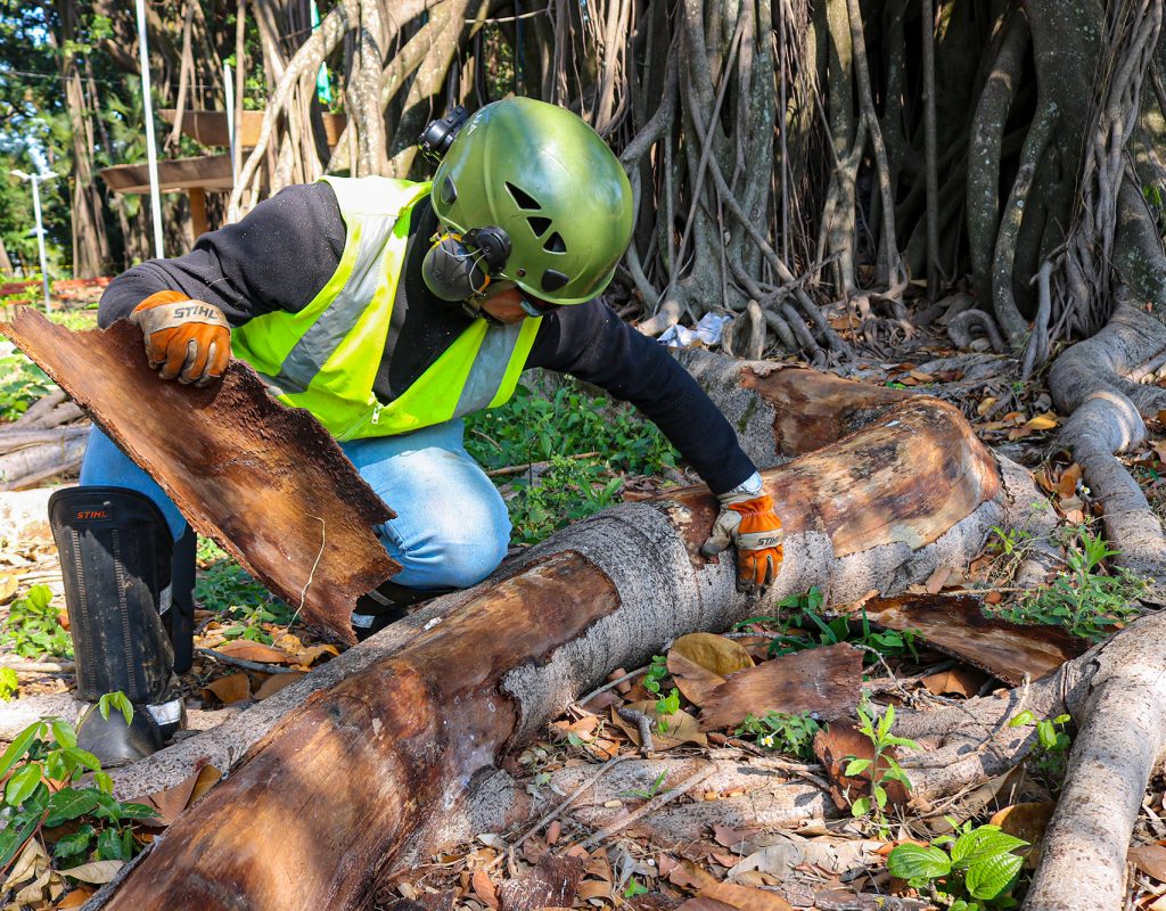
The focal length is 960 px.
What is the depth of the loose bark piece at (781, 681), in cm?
214.3
